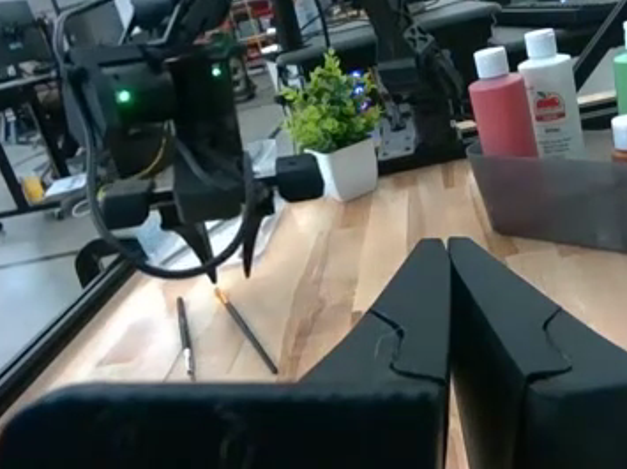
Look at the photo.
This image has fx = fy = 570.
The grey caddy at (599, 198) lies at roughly 17.6 inches from the camera.
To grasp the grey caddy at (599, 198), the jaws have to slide right.
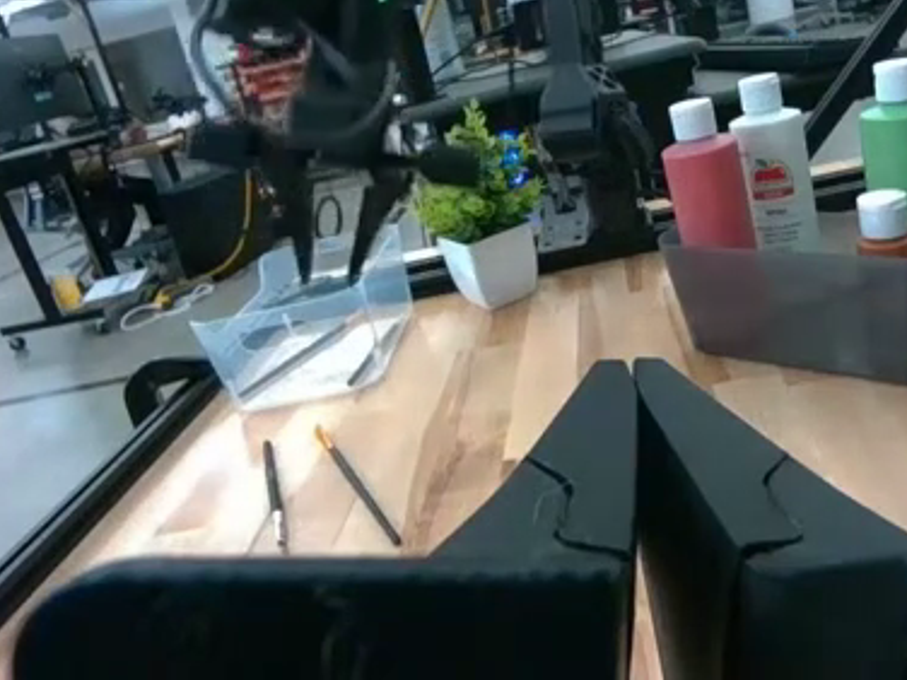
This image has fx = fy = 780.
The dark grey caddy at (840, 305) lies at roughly 17.7 inches from the camera.
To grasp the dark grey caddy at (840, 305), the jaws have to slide right.
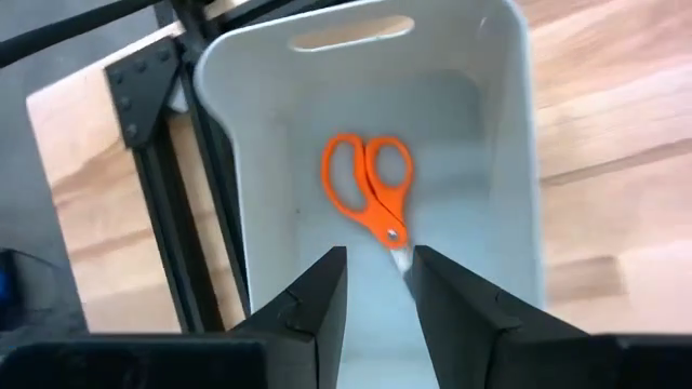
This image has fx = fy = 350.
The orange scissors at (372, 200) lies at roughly 8.6 inches from the camera.
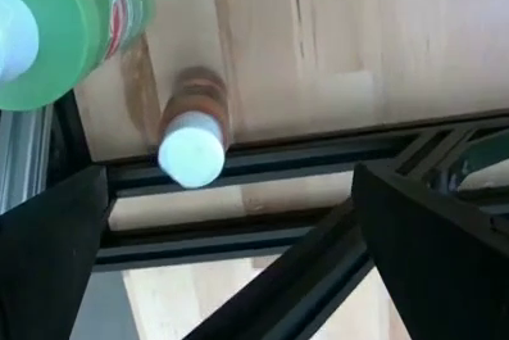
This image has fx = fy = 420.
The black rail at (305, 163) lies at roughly 10.2 inches from the camera.
